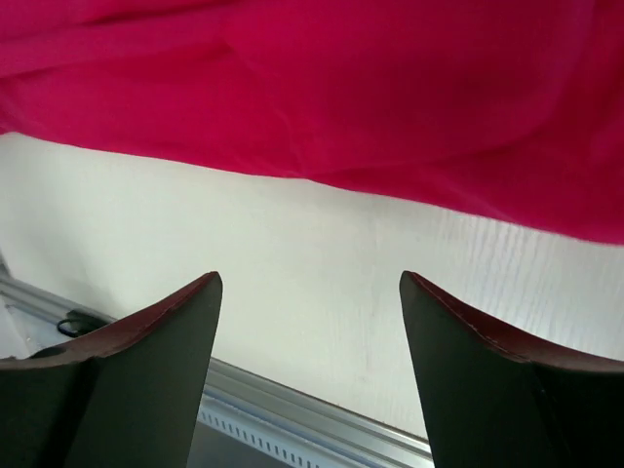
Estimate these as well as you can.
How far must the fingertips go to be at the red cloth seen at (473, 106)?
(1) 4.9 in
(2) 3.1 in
1
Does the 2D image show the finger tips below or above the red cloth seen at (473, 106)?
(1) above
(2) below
2
